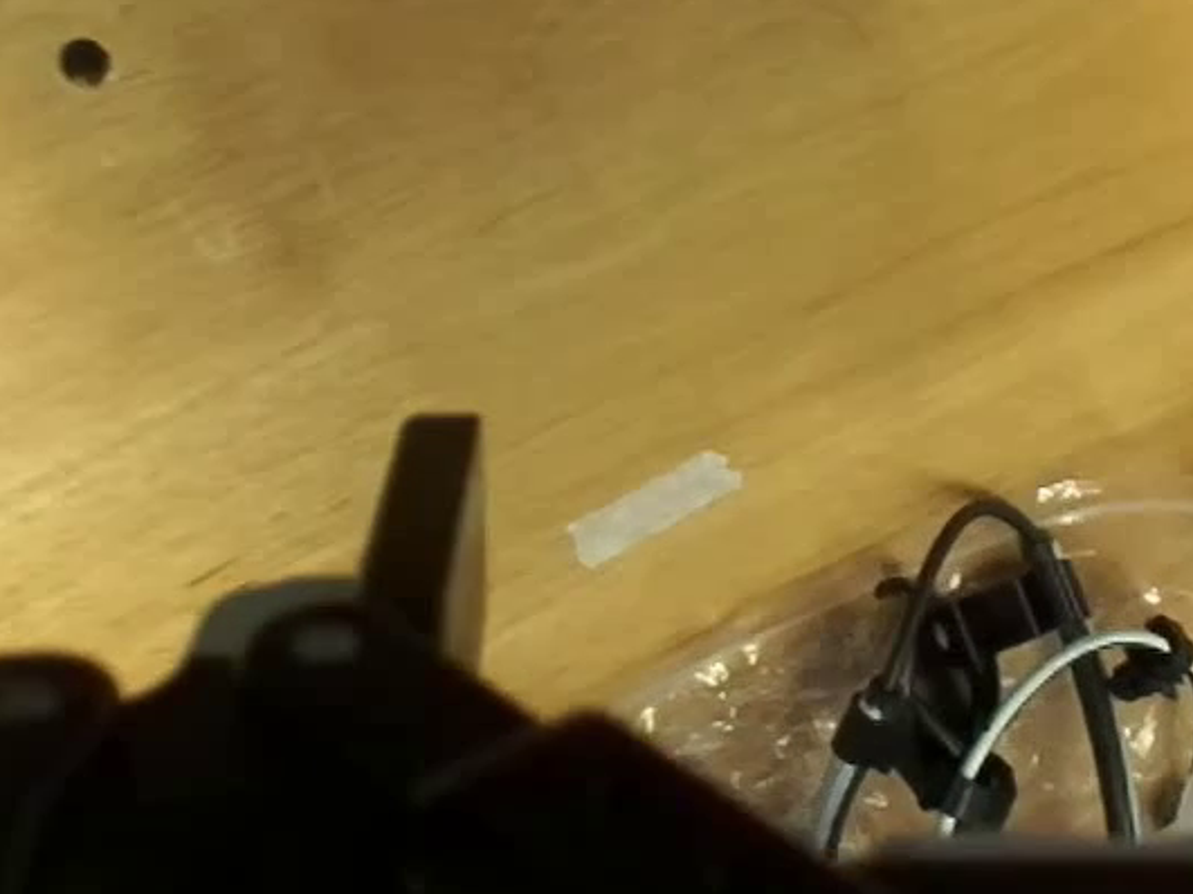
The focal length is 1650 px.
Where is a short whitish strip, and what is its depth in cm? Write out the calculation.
Position in the image: (654, 508)
Opposite edges: (574, 550), (730, 465)
Apparent size = sqrt((730 - 574)**2 + (550 - 465)**2) = 178 px
True size ~ 4.2 cm
Depth = focal length * true size / apparent size = 1650 * 4.2 / 178 = 38.9 cm
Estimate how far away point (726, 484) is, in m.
0.391
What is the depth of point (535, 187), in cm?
36.0
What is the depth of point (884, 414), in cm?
39.6
